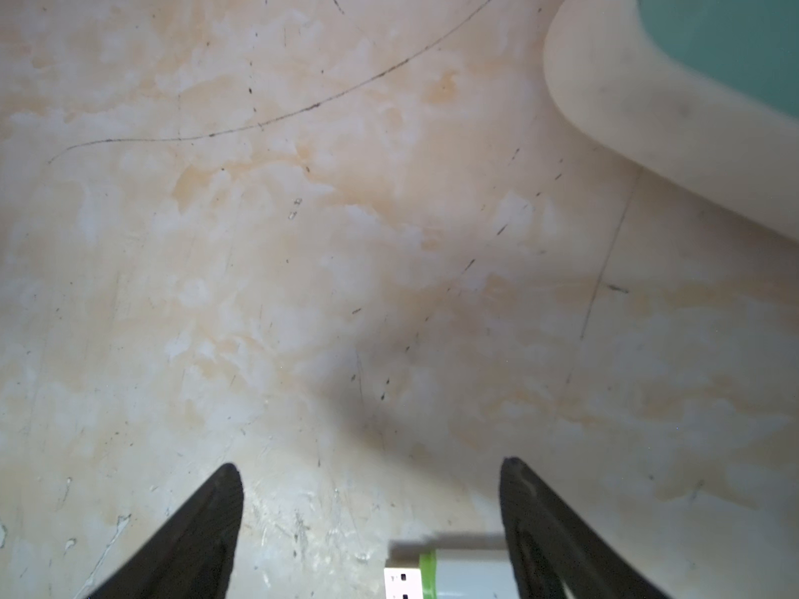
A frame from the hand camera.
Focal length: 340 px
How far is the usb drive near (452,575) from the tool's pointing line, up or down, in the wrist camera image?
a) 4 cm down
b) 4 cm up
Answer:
a)
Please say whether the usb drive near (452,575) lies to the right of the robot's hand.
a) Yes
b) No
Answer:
a)
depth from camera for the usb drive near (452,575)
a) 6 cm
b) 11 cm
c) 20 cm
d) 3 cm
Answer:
b)
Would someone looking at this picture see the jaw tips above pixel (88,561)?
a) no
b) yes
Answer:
b)
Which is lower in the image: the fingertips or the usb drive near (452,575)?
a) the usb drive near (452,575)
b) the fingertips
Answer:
a)
